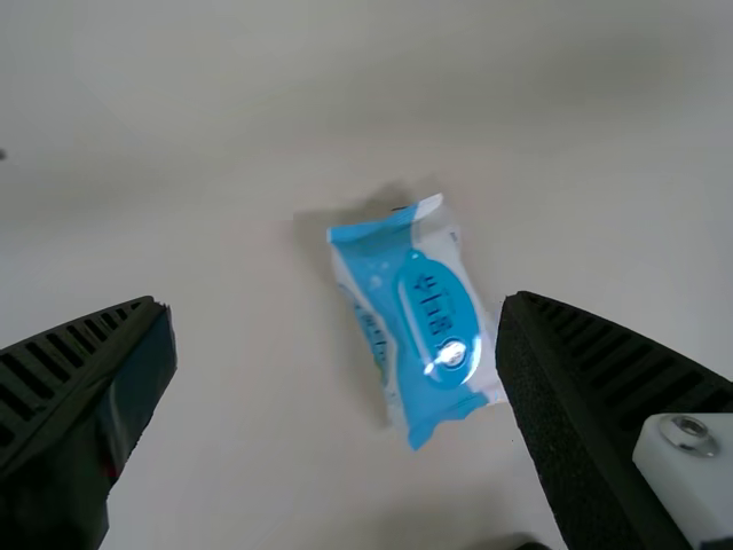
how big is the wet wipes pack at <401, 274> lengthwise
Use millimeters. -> 136 millimeters
